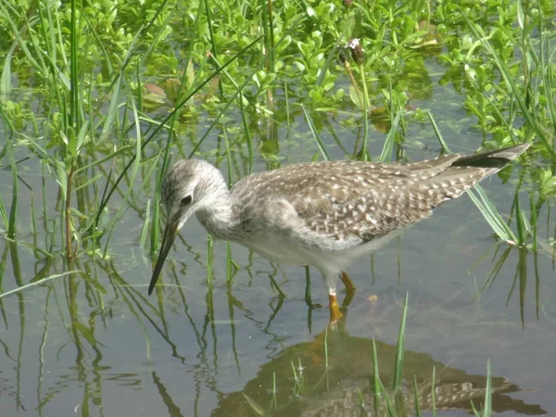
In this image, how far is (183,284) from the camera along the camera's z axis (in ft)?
24.5

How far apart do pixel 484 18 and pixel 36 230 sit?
524cm

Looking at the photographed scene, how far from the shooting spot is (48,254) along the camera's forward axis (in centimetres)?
739

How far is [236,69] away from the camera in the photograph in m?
9.94

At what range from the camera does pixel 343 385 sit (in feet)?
21.7

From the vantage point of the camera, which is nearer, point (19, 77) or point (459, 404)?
point (459, 404)

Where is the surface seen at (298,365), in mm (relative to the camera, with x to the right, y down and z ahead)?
(137, 1035, 6742)

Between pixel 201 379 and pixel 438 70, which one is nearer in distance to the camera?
pixel 201 379

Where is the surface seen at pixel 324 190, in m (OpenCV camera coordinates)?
(0.33, -0.13, 7.19)

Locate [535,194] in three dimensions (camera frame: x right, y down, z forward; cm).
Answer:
(204, -11, 811)

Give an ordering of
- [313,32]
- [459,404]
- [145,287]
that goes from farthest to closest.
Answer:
[313,32] → [145,287] → [459,404]

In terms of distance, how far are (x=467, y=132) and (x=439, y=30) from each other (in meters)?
1.60

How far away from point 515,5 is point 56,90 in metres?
4.85

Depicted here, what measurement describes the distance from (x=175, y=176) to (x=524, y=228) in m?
2.62

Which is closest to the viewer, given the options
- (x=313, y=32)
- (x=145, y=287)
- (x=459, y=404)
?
(x=459, y=404)

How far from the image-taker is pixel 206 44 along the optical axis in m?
9.91

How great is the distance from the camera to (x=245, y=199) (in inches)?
285

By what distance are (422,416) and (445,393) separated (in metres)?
0.32

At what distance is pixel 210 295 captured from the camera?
289 inches

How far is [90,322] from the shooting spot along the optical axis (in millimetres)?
7039

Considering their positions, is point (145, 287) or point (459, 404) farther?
point (145, 287)

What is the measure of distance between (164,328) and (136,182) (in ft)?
6.21

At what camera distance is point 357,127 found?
9.26 metres
